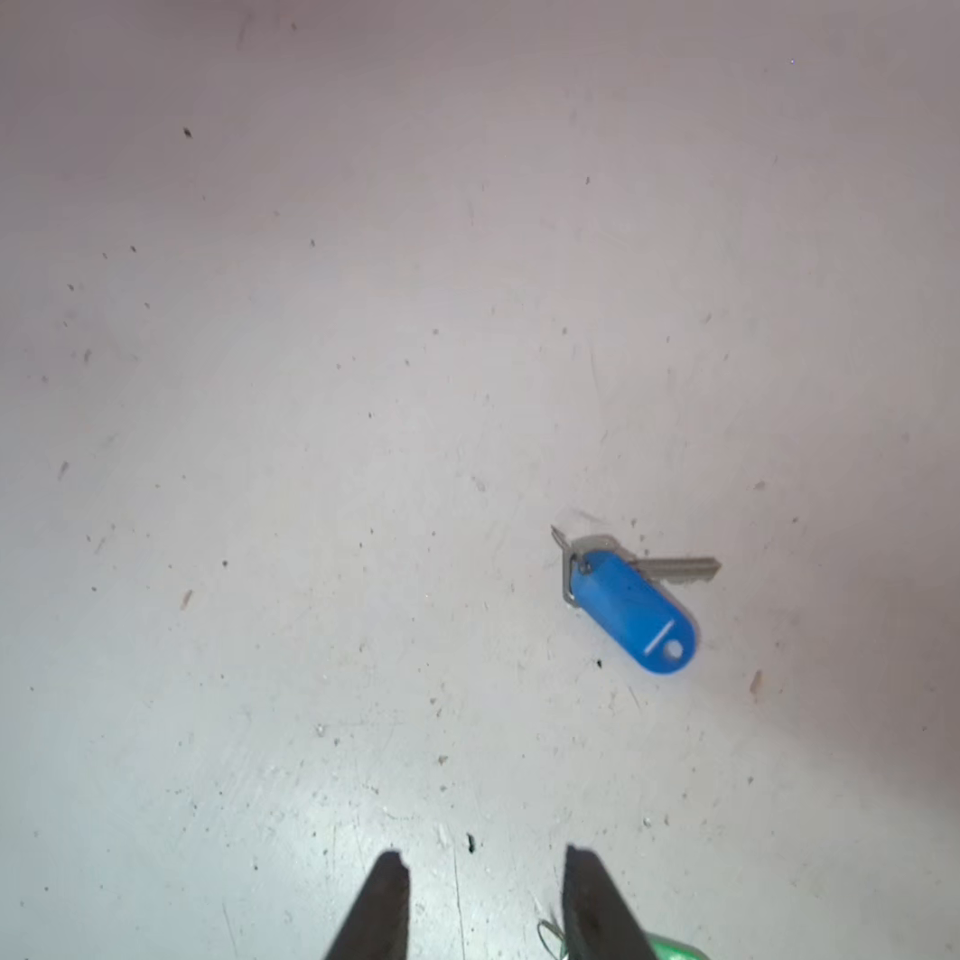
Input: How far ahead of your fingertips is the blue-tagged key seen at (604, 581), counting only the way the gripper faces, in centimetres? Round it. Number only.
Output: 12
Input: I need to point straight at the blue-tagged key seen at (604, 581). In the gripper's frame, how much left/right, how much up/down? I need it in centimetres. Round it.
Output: 5 right, 2 down
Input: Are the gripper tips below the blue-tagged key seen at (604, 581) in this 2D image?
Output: yes
